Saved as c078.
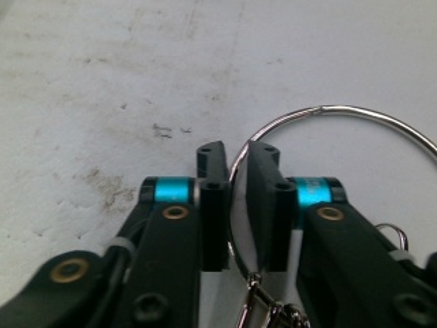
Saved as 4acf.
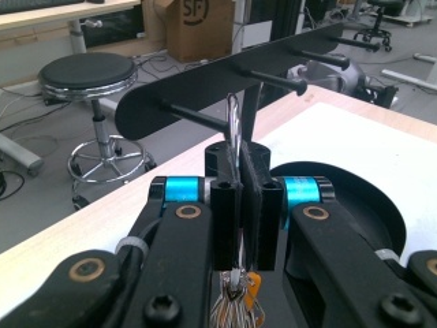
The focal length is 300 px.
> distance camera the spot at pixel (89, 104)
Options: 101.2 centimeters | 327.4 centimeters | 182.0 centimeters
182.0 centimeters
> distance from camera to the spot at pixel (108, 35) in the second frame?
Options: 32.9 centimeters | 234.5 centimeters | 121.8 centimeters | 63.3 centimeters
234.5 centimeters
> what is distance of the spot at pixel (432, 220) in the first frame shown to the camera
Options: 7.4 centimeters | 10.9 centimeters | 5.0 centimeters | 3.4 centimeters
10.9 centimeters
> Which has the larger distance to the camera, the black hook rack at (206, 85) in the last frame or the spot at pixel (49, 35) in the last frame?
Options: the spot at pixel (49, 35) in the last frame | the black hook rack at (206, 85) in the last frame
the spot at pixel (49, 35) in the last frame
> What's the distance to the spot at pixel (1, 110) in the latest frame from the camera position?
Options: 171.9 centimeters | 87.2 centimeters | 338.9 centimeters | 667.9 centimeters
171.9 centimeters
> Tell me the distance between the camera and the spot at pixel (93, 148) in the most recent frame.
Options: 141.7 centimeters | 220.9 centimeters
141.7 centimeters
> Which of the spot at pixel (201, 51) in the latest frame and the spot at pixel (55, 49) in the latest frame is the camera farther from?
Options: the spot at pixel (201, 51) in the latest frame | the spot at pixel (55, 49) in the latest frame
the spot at pixel (201, 51) in the latest frame
